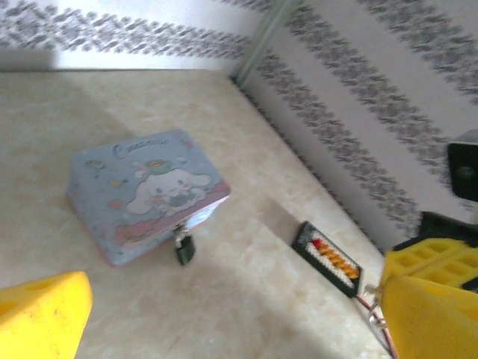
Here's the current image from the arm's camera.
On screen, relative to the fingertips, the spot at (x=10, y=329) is lower.
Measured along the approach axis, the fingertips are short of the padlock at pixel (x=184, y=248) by 9.3 inches.
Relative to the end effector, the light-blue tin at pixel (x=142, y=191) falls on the left.
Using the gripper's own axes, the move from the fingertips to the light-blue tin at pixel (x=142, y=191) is 4.4 inches left, 3.5 inches down and 9.3 inches forward.
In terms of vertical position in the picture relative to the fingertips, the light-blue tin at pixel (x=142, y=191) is further up.
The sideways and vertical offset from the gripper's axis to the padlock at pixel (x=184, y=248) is 2.7 inches left and 6.9 inches down.
